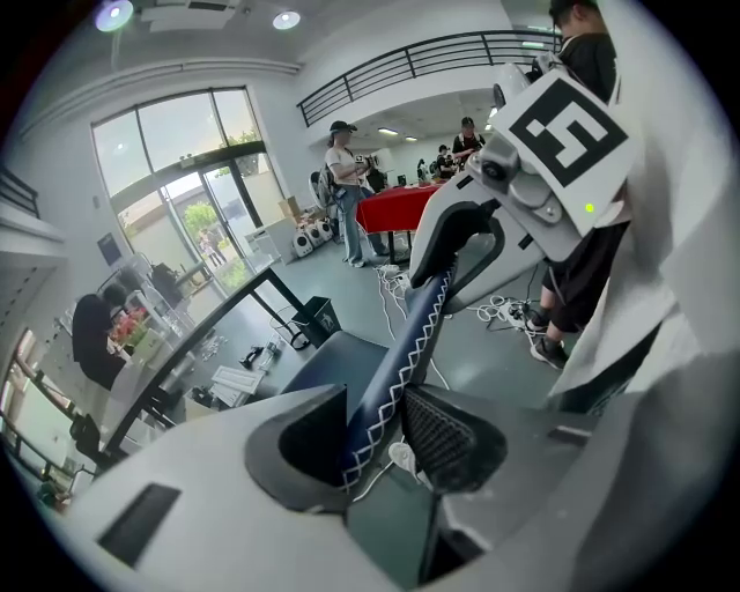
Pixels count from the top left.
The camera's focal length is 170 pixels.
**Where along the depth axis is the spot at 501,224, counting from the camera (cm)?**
10.6 centimeters

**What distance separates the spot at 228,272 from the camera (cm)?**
312.2 centimeters

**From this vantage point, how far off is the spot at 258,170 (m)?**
3.199 meters

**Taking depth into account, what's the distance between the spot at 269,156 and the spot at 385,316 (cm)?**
482.1 centimeters

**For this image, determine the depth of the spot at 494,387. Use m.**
0.741 meters

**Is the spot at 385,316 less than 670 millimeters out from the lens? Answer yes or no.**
No

